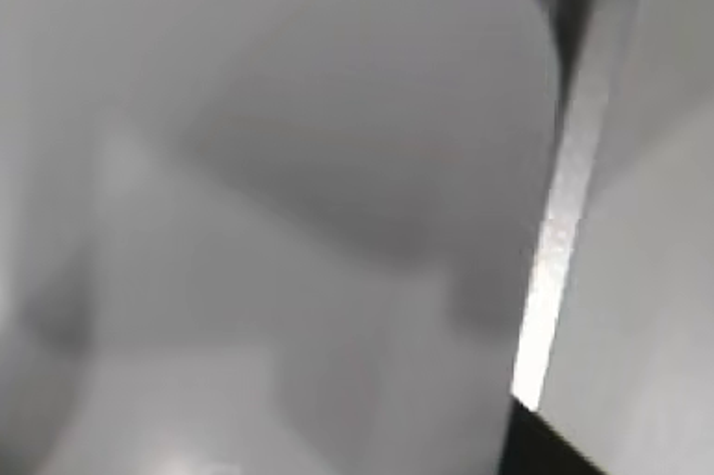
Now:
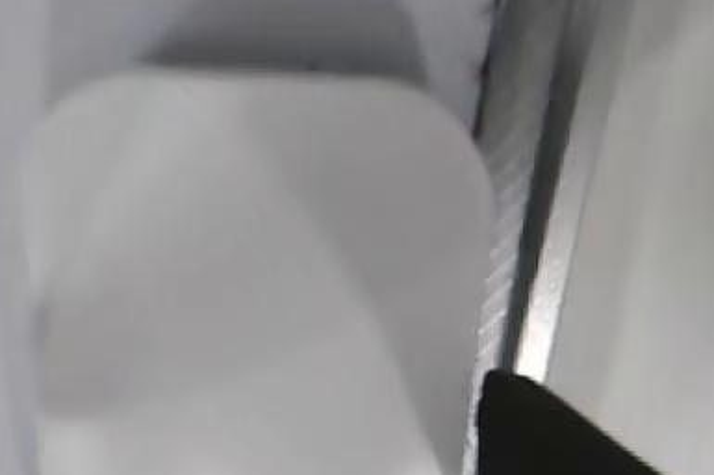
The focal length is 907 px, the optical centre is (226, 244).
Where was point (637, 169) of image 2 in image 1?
[684, 42]
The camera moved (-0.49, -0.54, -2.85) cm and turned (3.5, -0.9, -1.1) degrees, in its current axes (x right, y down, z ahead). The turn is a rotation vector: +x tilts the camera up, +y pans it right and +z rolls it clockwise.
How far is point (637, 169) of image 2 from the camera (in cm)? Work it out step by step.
Match in image 1: (684, 42)
Lens distortion: small
Corrected for the turn = (684, 42) rotated by (-3.5, 0.9, 1.1) degrees = (700, 107)
Parallax in x = 700 - 637 = 63 px
Pixels from centre = 700 - 226 = 474 px
Depth = (focal length * move right - pixels from centre * move ahead) / parallax = (907 * (-0.49) - 474 * (-2.85)) / 63 = (-444.43 - (-1350.9)) / 63 = 906.47 / 63 = 14.4 cm
